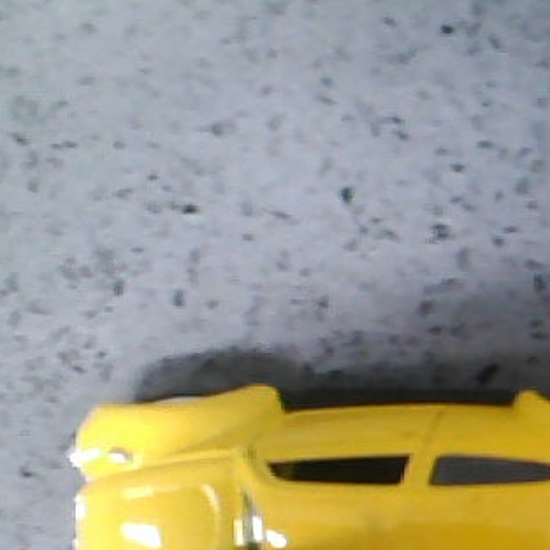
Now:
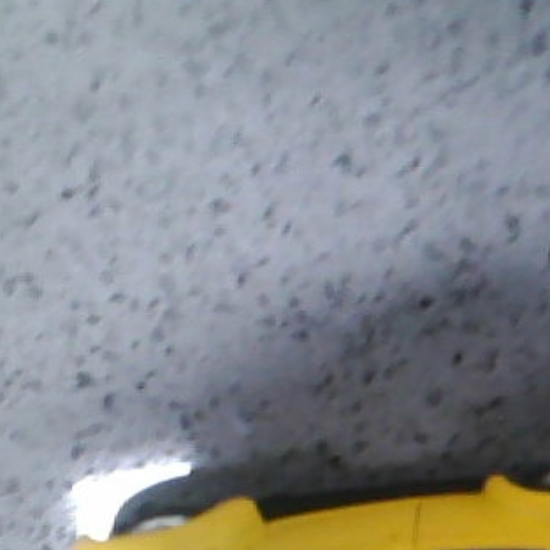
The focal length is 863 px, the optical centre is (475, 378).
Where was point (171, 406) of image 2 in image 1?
[524, 264]
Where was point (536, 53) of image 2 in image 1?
out of view
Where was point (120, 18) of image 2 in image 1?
out of view
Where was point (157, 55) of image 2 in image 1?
out of view
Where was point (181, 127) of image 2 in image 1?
out of view
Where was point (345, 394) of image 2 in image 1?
out of view
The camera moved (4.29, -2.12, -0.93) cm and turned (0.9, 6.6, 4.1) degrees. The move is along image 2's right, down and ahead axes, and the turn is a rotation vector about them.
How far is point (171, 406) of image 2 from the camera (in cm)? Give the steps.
Same point in image 1: (524, 264)
Lens distortion: small
Corrected for the turn = (524, 264) rotated by (-0.9, -6.6, -4.1) degrees = (417, 278)
Disparity in x = 417 − 171 = 246 px
Pixels from centre = 417 − 475 = -58 px
Depth = (focal length × move right − pixels from centre × move ahead) / disparity = (863 × 4.29 − (-58) × (-0.93)) / 246 = (3702.27 − 53.94) / 246 = 3648.33 / 246 = 14.8 cm
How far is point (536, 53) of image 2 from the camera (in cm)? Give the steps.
Same point in image 1: out of view, so can't triangulate
Depth ≈ 14.2 cm
